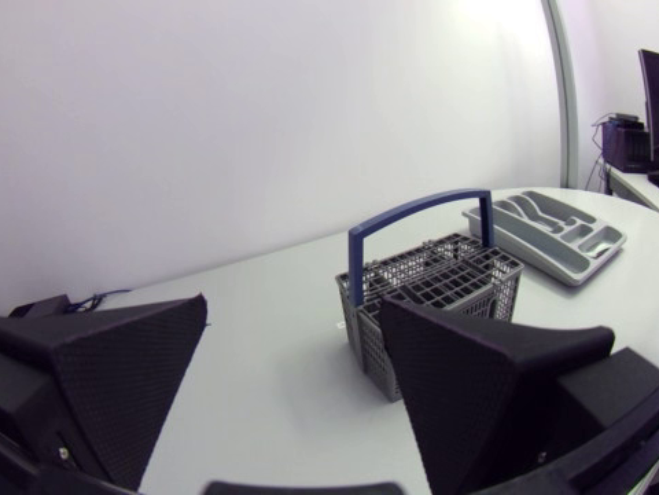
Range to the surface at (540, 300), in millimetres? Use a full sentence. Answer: The estimated depth of the surface at (540, 300) from the camera is 447 millimetres.
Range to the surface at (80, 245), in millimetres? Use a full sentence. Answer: The estimated depth of the surface at (80, 245) from the camera is 638 millimetres.
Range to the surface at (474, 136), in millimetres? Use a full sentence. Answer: The estimated depth of the surface at (474, 136) from the camera is 938 millimetres.
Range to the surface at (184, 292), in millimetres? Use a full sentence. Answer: The estimated depth of the surface at (184, 292) from the camera is 686 millimetres.
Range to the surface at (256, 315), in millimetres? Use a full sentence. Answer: The estimated depth of the surface at (256, 315) from the camera is 570 millimetres.
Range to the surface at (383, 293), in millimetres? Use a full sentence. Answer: The estimated depth of the surface at (383, 293) from the camera is 361 millimetres.
